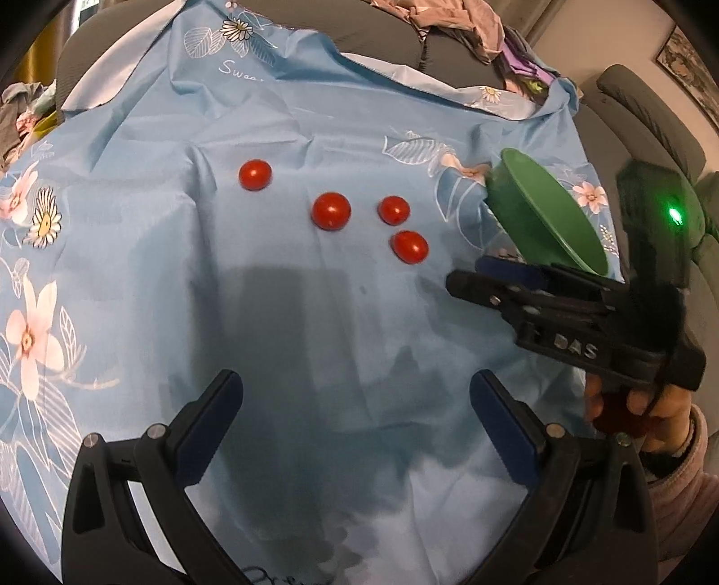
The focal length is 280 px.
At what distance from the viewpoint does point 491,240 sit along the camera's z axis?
24.8cm

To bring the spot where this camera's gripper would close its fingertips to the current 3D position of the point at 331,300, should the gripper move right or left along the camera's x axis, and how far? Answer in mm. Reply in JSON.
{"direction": "left", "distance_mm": 20}

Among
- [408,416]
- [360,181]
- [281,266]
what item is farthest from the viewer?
[360,181]

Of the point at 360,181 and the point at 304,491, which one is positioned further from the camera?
the point at 360,181

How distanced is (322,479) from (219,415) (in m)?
0.076

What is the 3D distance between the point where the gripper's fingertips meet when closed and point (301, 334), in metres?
0.053

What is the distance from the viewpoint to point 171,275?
0.129m

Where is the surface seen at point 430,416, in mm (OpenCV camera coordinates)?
(45, 79, 161)

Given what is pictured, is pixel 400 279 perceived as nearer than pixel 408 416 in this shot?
No

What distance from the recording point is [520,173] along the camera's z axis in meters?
0.320

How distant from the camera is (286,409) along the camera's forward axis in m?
0.141

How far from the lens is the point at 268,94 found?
27.1 centimetres

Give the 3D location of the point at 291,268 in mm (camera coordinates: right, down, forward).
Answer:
(-48, -18, 188)

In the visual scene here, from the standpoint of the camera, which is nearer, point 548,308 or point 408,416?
point 548,308

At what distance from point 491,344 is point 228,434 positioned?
203 millimetres

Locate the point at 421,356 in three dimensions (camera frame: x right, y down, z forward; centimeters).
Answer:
(4.2, 4.3, 18.7)

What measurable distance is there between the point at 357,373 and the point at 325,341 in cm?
2.8

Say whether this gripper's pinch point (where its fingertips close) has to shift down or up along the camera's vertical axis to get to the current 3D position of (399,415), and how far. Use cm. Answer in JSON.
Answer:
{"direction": "down", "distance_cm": 4.1}

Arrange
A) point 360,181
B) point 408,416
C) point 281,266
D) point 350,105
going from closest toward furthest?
point 408,416, point 281,266, point 360,181, point 350,105

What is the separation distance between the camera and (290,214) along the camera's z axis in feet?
0.695

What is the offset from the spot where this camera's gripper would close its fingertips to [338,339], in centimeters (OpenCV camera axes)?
(-1.4, -0.6, 4.4)

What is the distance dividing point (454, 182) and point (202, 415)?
30.0cm

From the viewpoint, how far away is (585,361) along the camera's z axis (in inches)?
3.41

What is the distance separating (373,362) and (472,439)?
0.282 feet

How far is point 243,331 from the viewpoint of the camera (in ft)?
0.508

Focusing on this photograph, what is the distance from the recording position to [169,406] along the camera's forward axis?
4.52 inches

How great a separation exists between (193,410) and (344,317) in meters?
0.121
